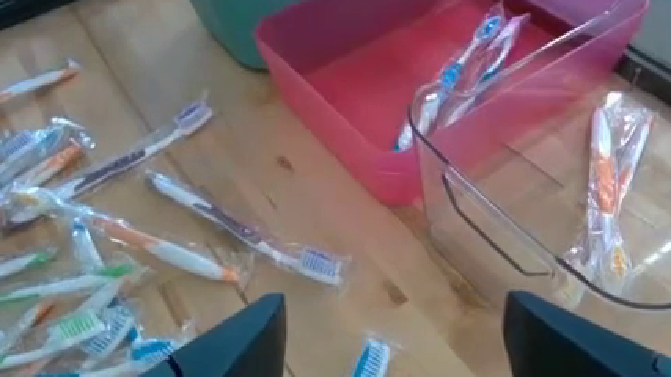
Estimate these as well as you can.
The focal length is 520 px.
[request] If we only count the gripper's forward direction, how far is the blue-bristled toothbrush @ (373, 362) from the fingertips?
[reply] around 15.2 centimetres
